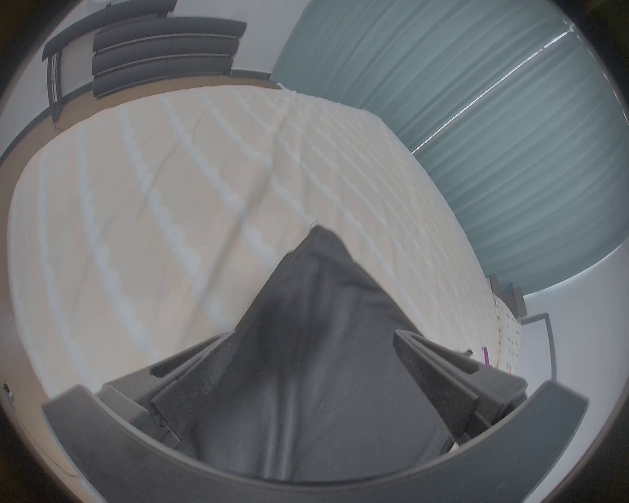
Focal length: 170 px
In terms of distance from the camera, does the spot at pixel <200, 276> exceed the spot at pixel <330, 326>?
[A] Yes
[B] No
Answer: B
Find the real distance, not the image one, between the spot at pixel <330, 326> and the spot at pixel <281, 265>.
[A] 8.3 cm
[B] 14.6 cm
Answer: A
Measure how far the spot at pixel <444, 249> and the spot at pixel <232, 180> are from each other.
[A] 61.5 cm
[B] 13.7 cm
[C] 29.0 cm
Answer: A
The spot at pixel <347, 175> is how far from the spot at pixel <274, 323>?
[A] 30.3 cm
[B] 79.4 cm
[C] 49.0 cm
Answer: A
I need to know which is nearer the camera, the spot at pixel <281, 265> or the spot at pixel <274, 323>.
[A] the spot at pixel <274, 323>
[B] the spot at pixel <281, 265>
Answer: A
Please report the distance between the lens and the spot at pixel <444, 249>.
[A] 22.3 cm
[B] 48.2 cm
[C] 104.4 cm
[D] 10.3 cm
Answer: B
Work out whether the spot at pixel <347, 175> or the spot at pixel <232, 180> is the more distant one.
[A] the spot at pixel <232, 180>
[B] the spot at pixel <347, 175>
Answer: B
